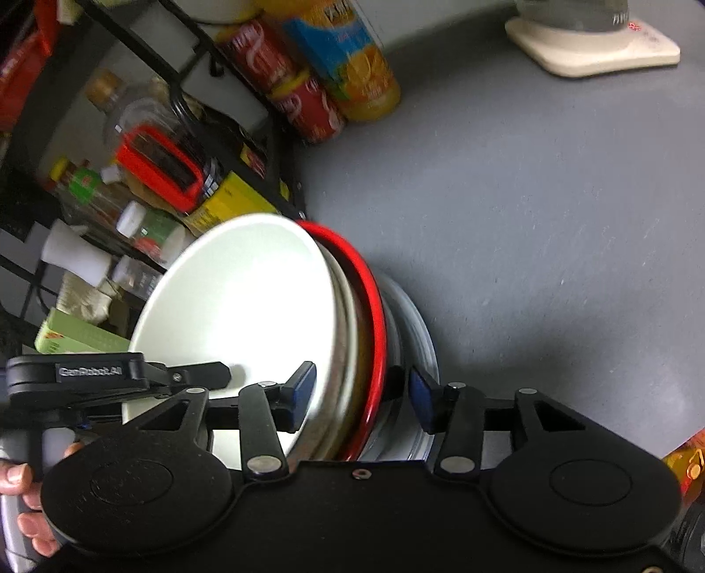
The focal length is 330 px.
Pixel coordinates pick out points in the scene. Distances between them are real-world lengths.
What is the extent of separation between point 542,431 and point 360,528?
0.047 metres

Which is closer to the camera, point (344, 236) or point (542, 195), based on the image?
point (542, 195)

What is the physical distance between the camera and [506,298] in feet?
0.692

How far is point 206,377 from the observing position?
18.1 centimetres

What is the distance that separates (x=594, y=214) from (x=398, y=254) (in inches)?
6.46

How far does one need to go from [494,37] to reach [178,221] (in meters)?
0.484

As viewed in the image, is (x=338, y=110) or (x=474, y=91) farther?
(x=338, y=110)

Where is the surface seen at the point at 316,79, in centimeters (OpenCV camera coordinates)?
(-5.2, -24.6, 32.1)

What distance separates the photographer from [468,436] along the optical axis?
67mm

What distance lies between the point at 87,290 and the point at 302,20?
0.502 m

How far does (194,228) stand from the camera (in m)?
0.296

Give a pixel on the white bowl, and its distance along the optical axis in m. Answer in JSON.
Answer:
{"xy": [238, 309], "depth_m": 0.185}

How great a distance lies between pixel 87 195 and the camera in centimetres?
26.8

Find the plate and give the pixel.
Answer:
(423,335)

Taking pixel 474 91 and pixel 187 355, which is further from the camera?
pixel 474 91

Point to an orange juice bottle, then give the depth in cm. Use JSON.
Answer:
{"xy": [353, 57], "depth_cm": 28.1}

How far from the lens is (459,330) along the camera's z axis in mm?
219

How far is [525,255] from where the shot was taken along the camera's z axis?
8.47 inches

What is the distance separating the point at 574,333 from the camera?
7.03 inches

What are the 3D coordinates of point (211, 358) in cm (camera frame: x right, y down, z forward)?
(-9.3, 4.2, 18.6)
